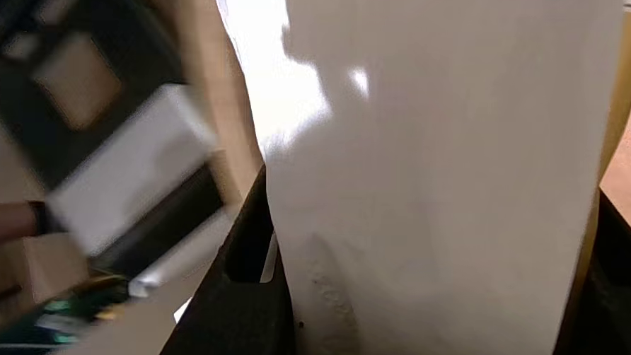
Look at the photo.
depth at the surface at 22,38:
361 mm
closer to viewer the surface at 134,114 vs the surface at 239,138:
the surface at 239,138
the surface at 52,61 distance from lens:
351 mm
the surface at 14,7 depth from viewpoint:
346 mm
